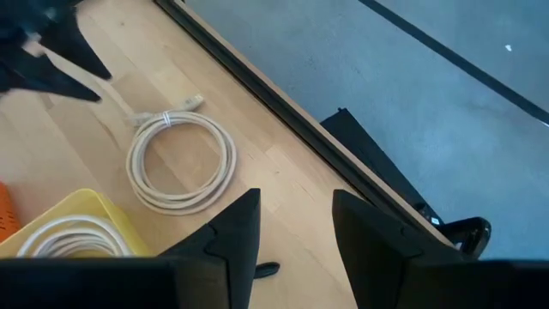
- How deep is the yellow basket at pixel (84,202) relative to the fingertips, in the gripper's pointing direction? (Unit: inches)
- Around 6.7 inches to go.
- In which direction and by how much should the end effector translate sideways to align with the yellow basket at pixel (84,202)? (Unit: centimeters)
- 22.0 centimeters left or so.
